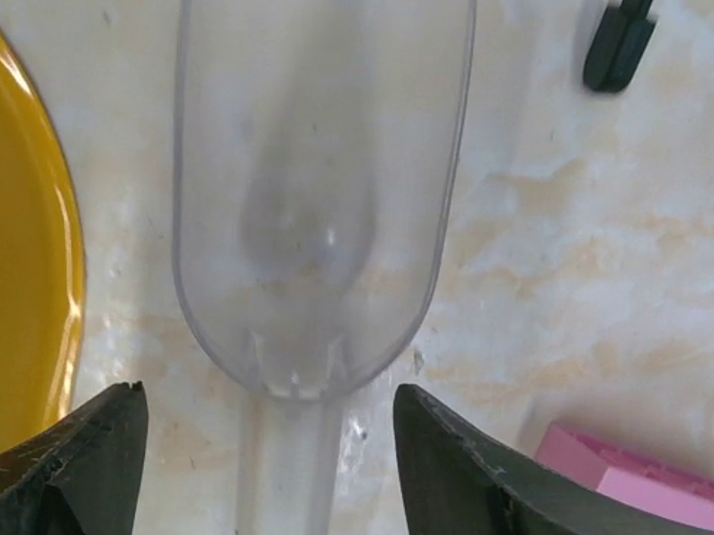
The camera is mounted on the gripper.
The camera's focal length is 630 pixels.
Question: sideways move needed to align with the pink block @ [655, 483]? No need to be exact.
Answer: Right 10 centimeters

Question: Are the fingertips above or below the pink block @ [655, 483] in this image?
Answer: Above

